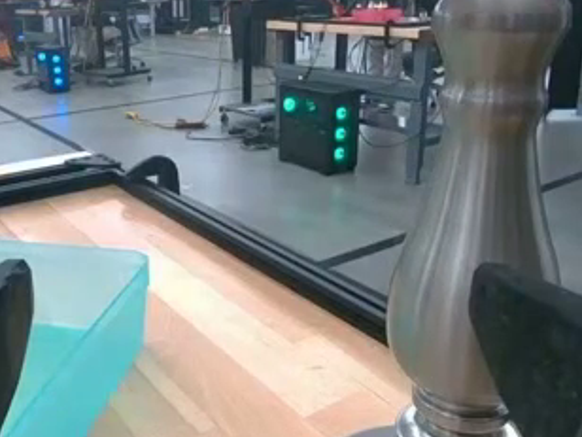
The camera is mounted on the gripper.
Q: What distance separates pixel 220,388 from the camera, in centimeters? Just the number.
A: 40.7
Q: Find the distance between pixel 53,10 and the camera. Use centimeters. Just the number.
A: 484.7
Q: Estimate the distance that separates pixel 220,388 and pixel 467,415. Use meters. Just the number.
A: 0.208
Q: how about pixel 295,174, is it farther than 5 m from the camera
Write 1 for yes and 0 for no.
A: 0
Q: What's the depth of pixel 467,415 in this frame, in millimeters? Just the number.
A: 237
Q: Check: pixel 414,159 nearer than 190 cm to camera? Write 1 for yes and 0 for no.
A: 0
